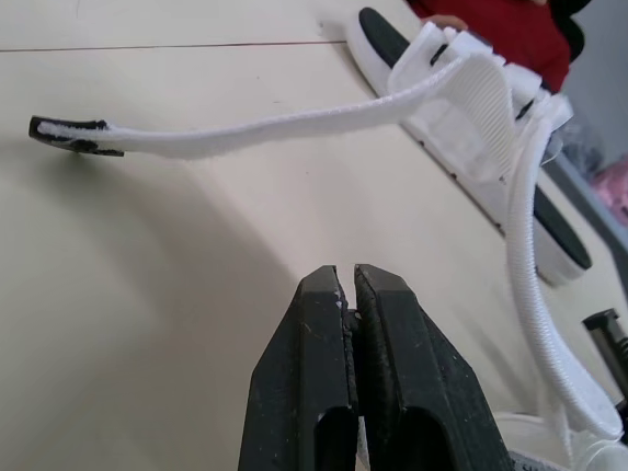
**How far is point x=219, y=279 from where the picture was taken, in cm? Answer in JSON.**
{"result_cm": 12.1}

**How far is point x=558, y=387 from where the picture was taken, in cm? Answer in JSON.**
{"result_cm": 8.6}

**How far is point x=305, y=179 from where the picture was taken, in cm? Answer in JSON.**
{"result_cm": 17.9}

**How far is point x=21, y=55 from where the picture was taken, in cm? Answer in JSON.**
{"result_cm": 11.6}

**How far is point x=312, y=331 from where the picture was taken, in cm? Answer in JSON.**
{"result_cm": 6.8}

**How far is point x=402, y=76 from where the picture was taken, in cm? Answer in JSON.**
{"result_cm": 29.3}

